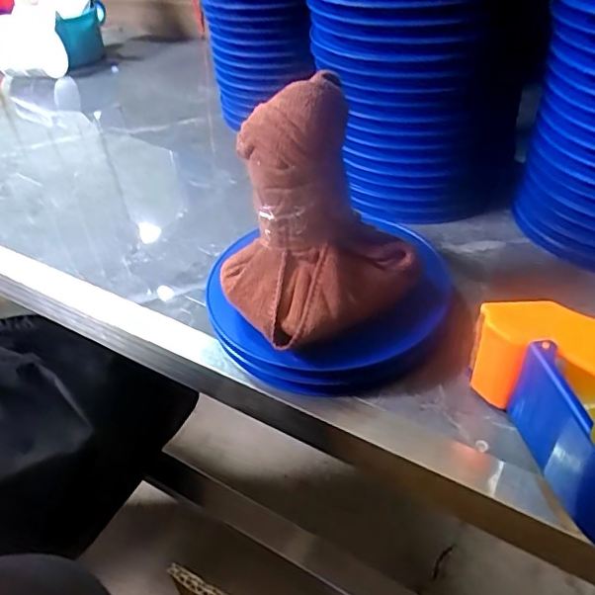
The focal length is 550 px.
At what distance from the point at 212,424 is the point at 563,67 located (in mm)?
704

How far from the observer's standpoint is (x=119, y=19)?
3.632 ft

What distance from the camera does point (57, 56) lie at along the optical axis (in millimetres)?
866

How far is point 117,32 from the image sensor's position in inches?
41.47

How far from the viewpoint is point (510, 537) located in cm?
30.3

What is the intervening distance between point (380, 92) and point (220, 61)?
0.282 metres

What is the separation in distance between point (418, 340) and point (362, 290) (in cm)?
5.0

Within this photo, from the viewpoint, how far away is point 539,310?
0.313 m

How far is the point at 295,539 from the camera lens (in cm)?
61.9

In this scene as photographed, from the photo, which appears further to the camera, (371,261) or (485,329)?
(371,261)

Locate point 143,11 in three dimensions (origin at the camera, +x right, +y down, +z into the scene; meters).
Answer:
(-0.294, -0.547, 1.050)

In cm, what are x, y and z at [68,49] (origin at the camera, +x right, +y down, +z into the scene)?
(-36.4, -39.4, 87.4)

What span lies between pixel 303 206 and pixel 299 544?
43.7cm

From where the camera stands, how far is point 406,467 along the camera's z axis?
318mm

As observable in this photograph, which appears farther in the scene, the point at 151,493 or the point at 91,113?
the point at 91,113

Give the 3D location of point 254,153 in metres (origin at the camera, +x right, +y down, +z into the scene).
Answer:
(-0.026, -0.085, 0.326)

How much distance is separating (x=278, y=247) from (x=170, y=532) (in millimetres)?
569

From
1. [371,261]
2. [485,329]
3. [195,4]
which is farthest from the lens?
[195,4]

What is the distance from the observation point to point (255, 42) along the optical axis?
1.945ft

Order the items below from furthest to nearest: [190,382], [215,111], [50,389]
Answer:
[215,111] > [50,389] > [190,382]

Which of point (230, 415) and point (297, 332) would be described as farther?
point (230, 415)

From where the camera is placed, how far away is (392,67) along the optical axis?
0.404 metres

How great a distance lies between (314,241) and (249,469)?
0.583 metres
